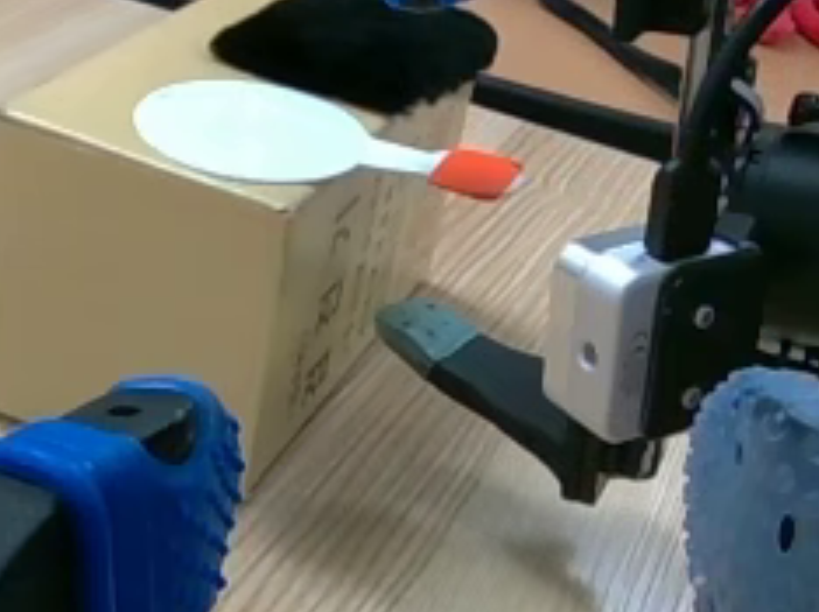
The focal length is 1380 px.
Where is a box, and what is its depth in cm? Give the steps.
Pixel: (127, 264)
Endpoints: (53, 82), (303, 424)
Apparent size = √((303 - 53)² + (424 - 82)²) = 424 px
Actual size ≈ 12.9 cm
Depth = focal length · actual size / apparent size = 1380 · 12.9 / 424 = 42.0 cm
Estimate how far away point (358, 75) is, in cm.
43.3
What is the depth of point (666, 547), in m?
0.44
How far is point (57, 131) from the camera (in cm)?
38.2
